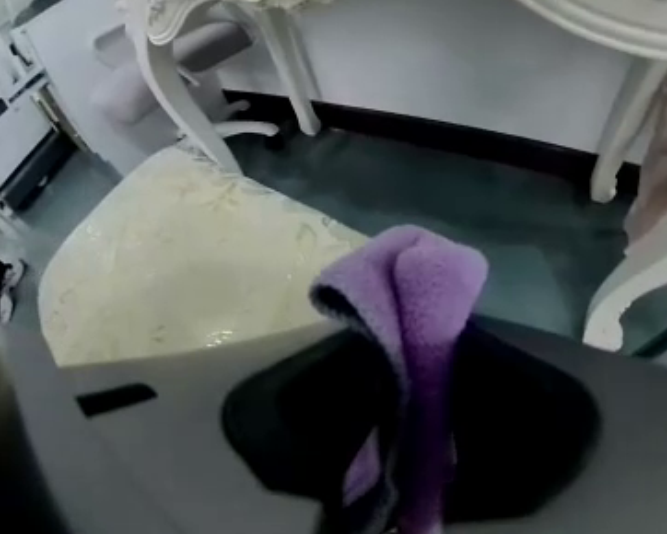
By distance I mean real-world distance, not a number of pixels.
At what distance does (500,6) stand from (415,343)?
0.63 metres

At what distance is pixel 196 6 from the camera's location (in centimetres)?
25.8

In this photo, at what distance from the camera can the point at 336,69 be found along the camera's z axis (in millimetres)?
703

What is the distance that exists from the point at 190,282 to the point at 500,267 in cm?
57.0

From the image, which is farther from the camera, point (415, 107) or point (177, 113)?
point (415, 107)

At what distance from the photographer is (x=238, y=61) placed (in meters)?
0.93

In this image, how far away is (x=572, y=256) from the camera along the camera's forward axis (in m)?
0.48

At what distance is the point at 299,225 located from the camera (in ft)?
0.63

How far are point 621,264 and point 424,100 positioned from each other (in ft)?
2.02

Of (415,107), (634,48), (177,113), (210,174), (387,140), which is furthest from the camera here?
(387,140)

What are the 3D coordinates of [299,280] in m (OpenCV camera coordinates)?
(-0.020, 0.008, 0.174)

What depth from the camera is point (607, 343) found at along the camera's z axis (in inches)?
14.38

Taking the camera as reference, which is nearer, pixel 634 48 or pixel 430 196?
pixel 634 48

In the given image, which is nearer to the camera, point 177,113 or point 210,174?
point 210,174

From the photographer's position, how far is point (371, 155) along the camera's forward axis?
81.5 cm

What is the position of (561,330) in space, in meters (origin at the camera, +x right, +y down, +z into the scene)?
(0.426, 0.157, 0.444)

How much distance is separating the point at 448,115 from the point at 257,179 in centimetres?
66.6

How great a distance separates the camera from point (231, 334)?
173 millimetres

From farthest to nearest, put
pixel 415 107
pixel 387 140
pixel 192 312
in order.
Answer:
pixel 387 140 → pixel 415 107 → pixel 192 312

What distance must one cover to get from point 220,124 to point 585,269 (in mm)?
1211

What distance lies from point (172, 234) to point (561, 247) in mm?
690

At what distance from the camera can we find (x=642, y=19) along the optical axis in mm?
45

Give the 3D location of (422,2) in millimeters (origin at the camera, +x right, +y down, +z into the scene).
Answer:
(160, -562, 398)
